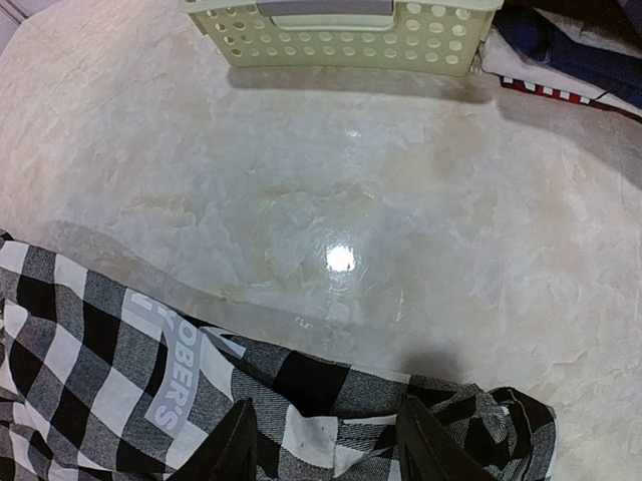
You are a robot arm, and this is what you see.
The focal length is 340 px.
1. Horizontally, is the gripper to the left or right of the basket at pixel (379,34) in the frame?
left
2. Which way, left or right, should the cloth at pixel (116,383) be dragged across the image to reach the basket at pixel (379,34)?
right
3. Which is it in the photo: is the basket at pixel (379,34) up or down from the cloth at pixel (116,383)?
up
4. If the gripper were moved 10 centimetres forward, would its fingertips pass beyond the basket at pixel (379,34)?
no
